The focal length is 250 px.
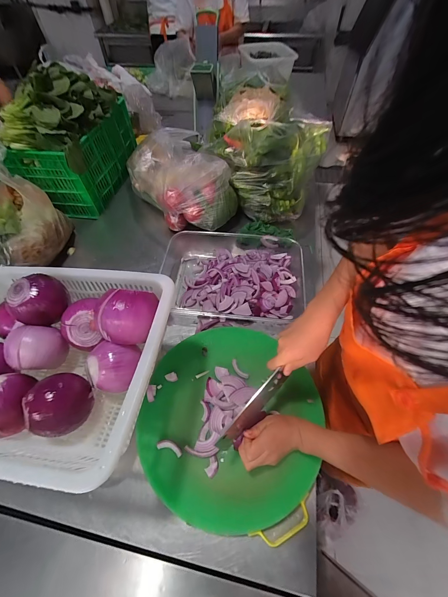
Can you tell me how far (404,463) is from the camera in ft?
1.211

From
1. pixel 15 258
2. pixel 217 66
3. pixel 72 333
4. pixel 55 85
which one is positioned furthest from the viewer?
pixel 217 66

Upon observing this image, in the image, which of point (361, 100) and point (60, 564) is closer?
point (60, 564)

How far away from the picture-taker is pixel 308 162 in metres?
0.797

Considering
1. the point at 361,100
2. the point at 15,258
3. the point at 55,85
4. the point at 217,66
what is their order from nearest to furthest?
the point at 15,258 → the point at 55,85 → the point at 217,66 → the point at 361,100

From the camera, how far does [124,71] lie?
5.198ft

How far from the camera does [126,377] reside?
38.3 centimetres

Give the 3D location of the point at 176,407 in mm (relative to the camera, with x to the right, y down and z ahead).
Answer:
(-101, 232, 533)

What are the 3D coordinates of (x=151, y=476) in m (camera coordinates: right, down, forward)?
(-0.133, 0.328, 0.462)

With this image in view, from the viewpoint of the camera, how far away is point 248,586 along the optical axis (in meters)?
0.417

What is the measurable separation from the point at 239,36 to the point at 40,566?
2444mm

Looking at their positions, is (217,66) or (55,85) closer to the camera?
(55,85)

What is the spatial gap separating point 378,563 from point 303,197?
147.4 centimetres

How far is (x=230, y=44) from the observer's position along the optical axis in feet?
5.039

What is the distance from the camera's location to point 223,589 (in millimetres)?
419

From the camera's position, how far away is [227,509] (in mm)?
434

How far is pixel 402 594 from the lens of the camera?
92.5cm

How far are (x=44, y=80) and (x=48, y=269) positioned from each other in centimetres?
74.9

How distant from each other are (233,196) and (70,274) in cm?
55.3

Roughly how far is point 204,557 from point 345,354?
1.411ft

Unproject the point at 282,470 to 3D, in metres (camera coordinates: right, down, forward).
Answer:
(0.108, 0.319, 0.464)

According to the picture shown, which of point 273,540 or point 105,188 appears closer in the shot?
point 273,540

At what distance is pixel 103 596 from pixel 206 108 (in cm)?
157.2
